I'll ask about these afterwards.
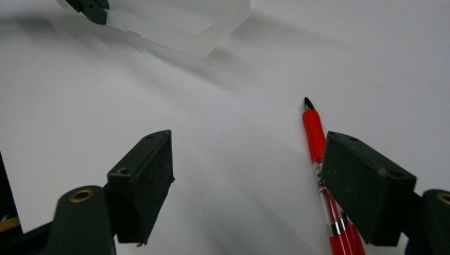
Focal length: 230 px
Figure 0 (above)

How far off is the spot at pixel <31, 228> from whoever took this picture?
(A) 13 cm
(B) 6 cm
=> A
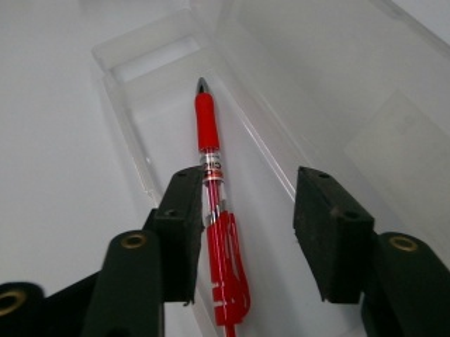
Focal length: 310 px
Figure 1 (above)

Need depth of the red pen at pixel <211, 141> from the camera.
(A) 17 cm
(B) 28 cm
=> A
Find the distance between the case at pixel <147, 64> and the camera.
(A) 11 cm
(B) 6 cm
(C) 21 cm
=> C
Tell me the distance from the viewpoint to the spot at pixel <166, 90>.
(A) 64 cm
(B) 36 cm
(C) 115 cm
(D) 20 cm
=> D
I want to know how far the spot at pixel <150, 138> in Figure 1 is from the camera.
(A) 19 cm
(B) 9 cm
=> A
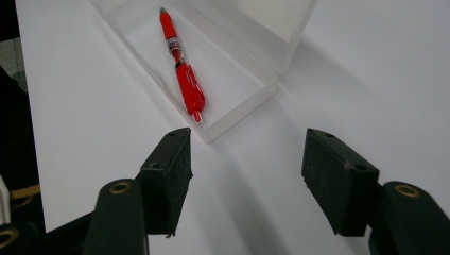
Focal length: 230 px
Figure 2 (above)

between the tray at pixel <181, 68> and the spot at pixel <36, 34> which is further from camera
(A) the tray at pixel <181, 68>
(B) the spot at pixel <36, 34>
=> B
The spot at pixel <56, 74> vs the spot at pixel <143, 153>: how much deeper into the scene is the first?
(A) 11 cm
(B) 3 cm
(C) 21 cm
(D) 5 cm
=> D
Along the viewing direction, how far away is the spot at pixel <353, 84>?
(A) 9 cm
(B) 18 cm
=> B
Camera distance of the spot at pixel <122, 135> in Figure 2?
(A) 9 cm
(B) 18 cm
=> B
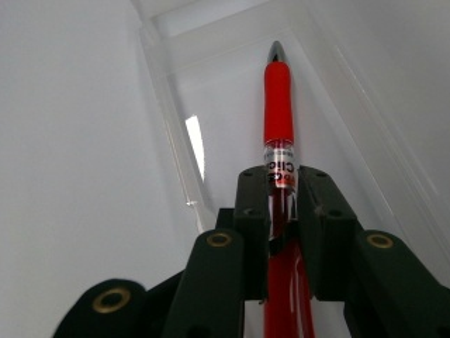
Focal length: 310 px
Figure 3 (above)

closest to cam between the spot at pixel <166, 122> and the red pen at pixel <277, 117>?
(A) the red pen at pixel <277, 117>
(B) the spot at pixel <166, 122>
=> A
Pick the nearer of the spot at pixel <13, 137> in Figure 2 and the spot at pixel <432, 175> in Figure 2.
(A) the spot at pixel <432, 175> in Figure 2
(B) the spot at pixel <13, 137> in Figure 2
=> A
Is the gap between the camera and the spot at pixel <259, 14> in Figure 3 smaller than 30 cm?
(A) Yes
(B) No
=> A
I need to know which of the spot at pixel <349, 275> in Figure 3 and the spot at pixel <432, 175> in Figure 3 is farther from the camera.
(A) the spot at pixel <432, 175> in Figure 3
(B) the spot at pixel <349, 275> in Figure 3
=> A
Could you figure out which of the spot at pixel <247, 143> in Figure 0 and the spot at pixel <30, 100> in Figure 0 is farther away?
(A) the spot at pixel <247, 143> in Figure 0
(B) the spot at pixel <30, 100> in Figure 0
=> B
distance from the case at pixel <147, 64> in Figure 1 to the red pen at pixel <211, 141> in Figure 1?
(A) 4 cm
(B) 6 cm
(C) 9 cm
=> C
